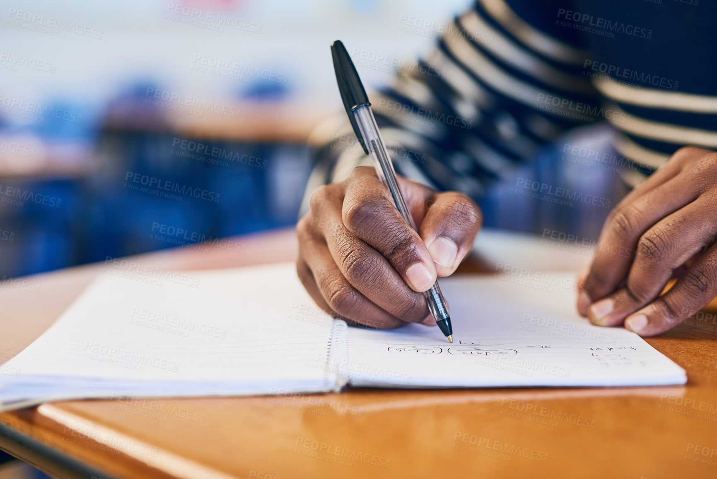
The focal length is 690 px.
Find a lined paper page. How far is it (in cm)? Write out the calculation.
Pixel: (508, 342)
Endpoints: (351, 342), (683, 370)
Size in pixels = √((683 - 351)² + (370 - 342)²) = 333 px
True size ≈ 14.0 cm
Distance from the camera = focal length × true size / size in pixels = 690 × 14.0 / 333 = 29.0 cm
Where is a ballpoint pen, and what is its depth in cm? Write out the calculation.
Pixel: (381, 161)
Endpoints: (333, 42), (452, 342)
Size in pixels = √((452 - 333)² + (342 - 42)²) = 323 px
True size ≈ 15.1 cm
Distance from the camera = focal length × true size / size in pixels = 690 × 15.1 / 323 = 32.3 cm
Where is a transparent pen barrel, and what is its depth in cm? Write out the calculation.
Pixel: (394, 191)
Endpoints: (360, 107), (444, 318)
Size in pixels = √((444 - 360)² + (318 - 107)²) = 227 px
True size ≈ 10.7 cm
Distance from the camera = focal length × true size / size in pixels = 690 × 10.7 / 227 = 32.5 cm
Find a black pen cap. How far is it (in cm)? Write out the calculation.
Pixel: (348, 85)
Endpoints: (337, 40), (367, 154)
Size in pixels = √((367 - 337)² + (154 - 40)²) = 118 px
True size ≈ 5.5 cm
Distance from the camera = focal length × true size / size in pixels = 690 × 5.5 / 118 = 32.2 cm
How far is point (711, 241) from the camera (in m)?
0.311
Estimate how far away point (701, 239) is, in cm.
31.0
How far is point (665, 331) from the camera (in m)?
0.315
